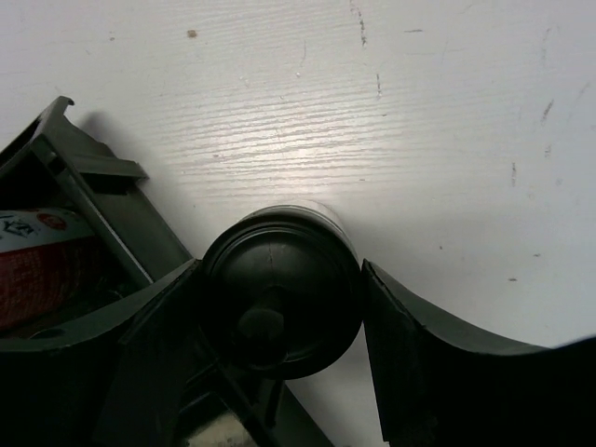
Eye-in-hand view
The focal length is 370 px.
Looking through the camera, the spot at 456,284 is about 24.2 centimetres away.
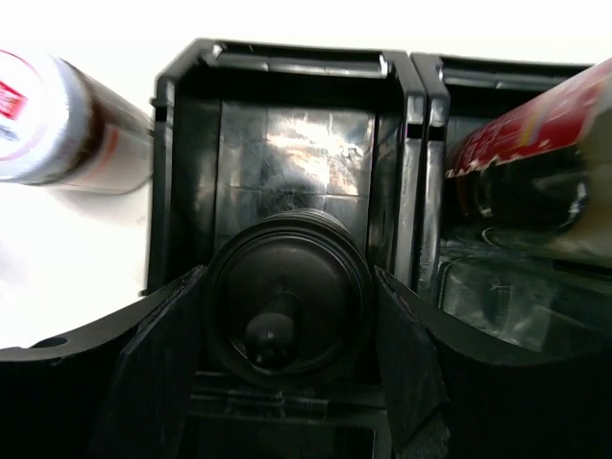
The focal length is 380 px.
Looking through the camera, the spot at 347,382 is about 16.8 centimetres away.
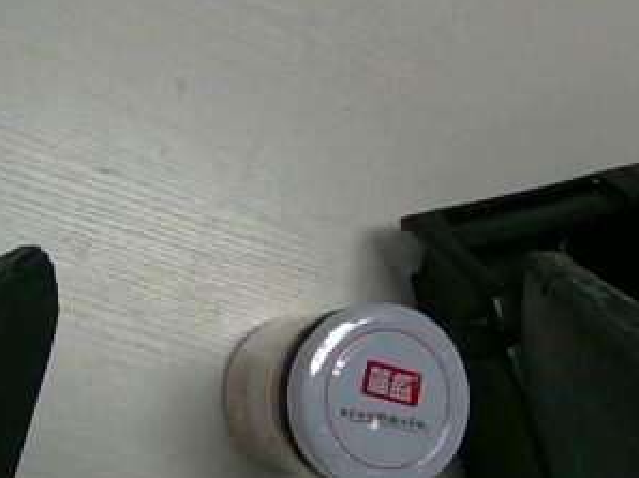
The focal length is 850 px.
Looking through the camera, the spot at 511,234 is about 36.8 centimetres away.
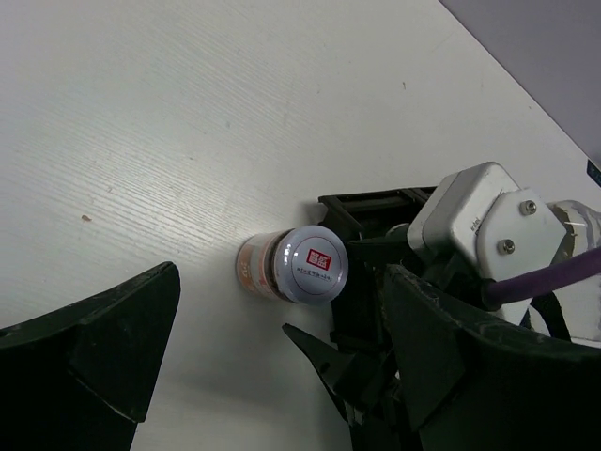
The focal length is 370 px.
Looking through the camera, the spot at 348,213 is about 34.6 centimetres away.
